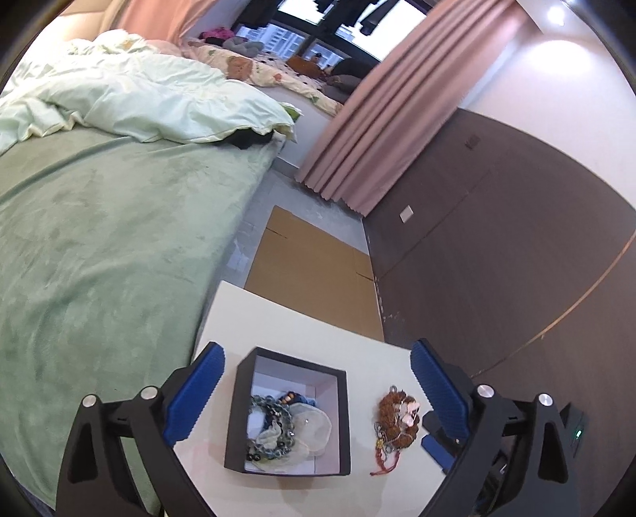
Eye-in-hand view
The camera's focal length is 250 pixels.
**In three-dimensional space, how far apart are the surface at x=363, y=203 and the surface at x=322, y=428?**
approx 169.8 cm

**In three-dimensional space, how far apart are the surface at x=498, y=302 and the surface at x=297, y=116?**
approx 124.3 cm

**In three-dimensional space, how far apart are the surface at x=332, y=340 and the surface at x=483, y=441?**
approx 31.2 cm

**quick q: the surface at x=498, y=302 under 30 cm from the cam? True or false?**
False

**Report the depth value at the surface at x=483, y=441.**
It's 4.3 cm away.

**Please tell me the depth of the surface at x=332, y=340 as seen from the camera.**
Roughly 34.9 cm from the viewpoint.

